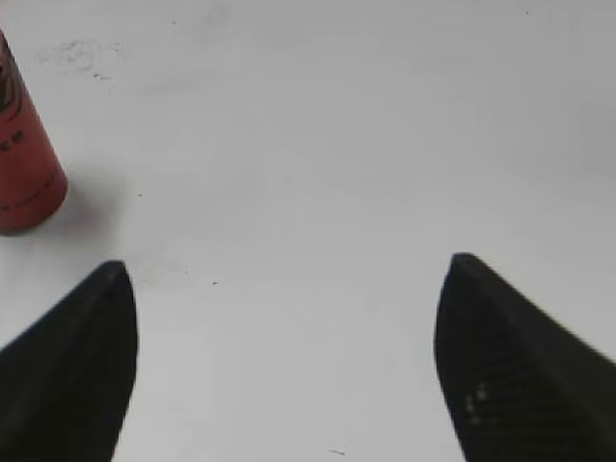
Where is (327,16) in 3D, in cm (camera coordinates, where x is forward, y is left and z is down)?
(48.9, -1.5, -16.5)

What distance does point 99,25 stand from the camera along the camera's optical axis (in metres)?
0.497

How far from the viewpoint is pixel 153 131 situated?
1.422ft

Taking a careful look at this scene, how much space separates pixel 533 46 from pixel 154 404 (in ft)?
1.129

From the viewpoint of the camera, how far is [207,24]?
491 mm

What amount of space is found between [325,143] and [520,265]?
14.2 centimetres

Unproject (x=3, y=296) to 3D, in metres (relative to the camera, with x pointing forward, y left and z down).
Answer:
(0.368, 0.171, 0.036)

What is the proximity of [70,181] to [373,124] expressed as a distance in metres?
0.200

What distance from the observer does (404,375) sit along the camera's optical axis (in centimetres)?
33.5

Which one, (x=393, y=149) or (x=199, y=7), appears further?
(x=199, y=7)

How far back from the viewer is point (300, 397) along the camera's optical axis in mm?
332

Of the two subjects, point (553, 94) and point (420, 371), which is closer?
point (420, 371)

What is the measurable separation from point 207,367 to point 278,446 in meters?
0.054

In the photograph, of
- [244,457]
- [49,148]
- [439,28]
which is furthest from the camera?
[439,28]

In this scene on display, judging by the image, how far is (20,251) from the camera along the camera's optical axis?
0.382 metres

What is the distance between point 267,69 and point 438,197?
161mm

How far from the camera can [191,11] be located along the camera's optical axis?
1.642 ft

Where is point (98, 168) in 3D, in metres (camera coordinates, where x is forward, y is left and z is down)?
(0.418, 0.137, -0.041)

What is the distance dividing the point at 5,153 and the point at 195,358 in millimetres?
147

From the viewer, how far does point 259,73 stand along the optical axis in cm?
45.7

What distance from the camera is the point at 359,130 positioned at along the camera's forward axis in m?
0.423

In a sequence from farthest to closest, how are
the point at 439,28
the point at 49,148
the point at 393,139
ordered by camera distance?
the point at 439,28, the point at 393,139, the point at 49,148

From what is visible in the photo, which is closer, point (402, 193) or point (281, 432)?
point (281, 432)
